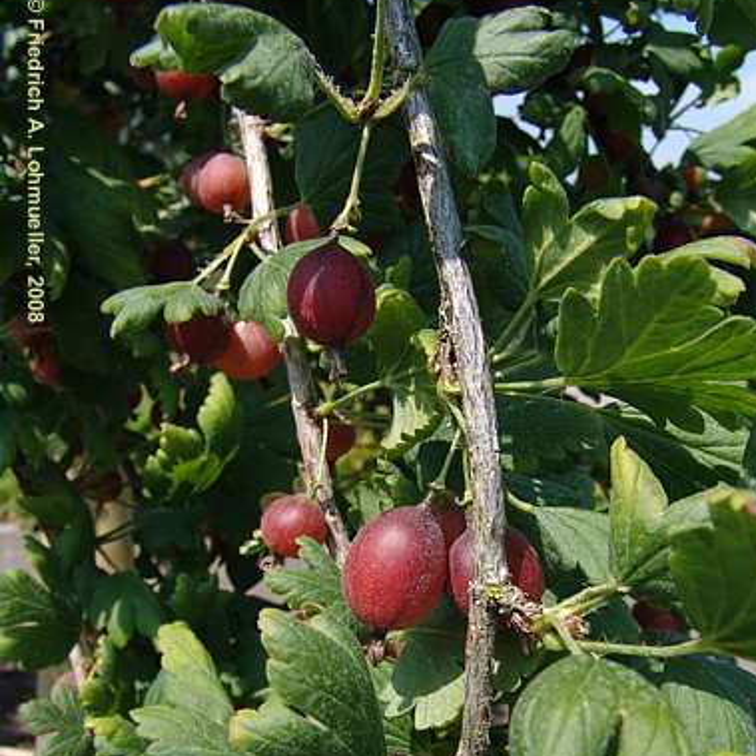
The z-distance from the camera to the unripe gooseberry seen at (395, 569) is 28 centimetres.
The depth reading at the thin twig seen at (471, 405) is 28 centimetres.
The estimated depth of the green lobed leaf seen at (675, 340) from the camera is 28 centimetres.
